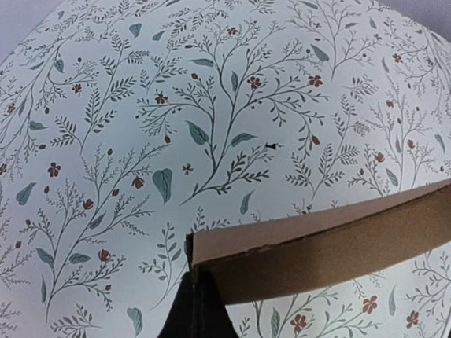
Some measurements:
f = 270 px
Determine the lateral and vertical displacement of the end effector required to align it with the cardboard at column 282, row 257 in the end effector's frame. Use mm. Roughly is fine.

Right 30 mm / up 14 mm.

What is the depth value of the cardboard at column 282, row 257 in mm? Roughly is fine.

87 mm.

